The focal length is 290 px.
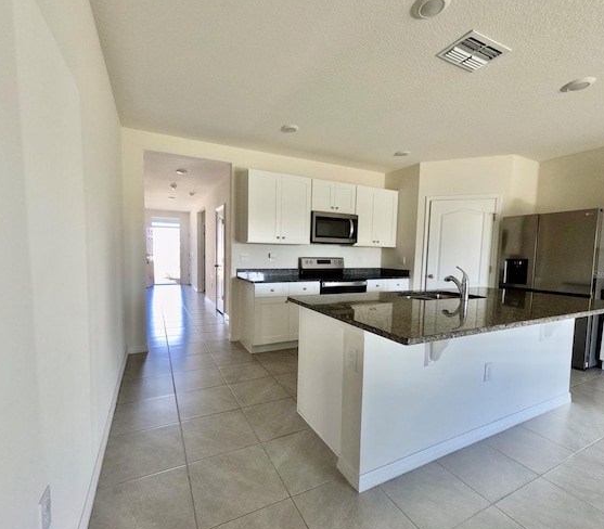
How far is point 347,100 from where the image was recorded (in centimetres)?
261

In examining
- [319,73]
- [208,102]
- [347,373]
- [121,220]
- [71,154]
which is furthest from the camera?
[121,220]

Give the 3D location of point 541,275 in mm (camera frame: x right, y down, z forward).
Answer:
(2780, 143, 3550)

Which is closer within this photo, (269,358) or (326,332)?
(326,332)

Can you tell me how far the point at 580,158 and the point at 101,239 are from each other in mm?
5301

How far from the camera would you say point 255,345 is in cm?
345

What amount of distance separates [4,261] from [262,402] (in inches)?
81.2

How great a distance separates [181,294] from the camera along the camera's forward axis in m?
7.49

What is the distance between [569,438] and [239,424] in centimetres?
228

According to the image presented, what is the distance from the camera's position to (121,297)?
2.88m

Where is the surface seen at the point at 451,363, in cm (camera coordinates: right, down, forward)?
(90, 60, 180)

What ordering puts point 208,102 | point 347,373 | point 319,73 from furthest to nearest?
point 208,102 > point 319,73 > point 347,373

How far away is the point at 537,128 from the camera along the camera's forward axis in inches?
124

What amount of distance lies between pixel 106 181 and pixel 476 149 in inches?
158

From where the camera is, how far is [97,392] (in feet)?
5.12

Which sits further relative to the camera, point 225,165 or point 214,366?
point 225,165

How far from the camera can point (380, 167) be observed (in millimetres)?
4625

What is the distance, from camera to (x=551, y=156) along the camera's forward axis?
4.03 m

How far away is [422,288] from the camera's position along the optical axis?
4.36m

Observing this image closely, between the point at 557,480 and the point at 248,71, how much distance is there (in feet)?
10.6

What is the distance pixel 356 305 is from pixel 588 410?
2234 mm

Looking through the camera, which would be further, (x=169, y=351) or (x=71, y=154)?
(x=169, y=351)

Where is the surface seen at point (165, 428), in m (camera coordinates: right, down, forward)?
(-0.95, 1.14, 1.95)
